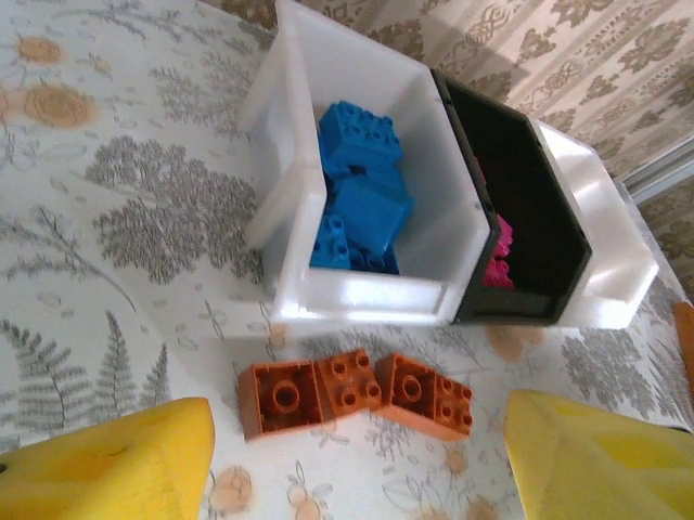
<question>The blue legos located at (358,195) or the black tray located at (521,314), which one's closer?</question>
<answer>the blue legos</answer>
<question>how far is it the white tray located at (369,298) to the blue legos located at (358,195)
(Unit: inches)</question>
<answer>2.4 in</answer>
<question>How far into the scene is pixel (294,400), counting from the camera, in inches?</question>
<answer>7.7 in</answer>
<question>Taking depth into account, what's the distance between pixel (635,131) and the black tray located at (521,314), in inches?</question>
<answer>19.6 in</answer>
<question>20 in — is the white tray located at (369,298) closer than that to the camera? True or false?</question>
<answer>true</answer>
<question>Is it more than 10 in from the camera to pixel (635,131)? True or false?</question>
<answer>true</answer>
<question>Distance of pixel (153,385) from the lens, in inches?</question>
<answer>7.3 in</answer>
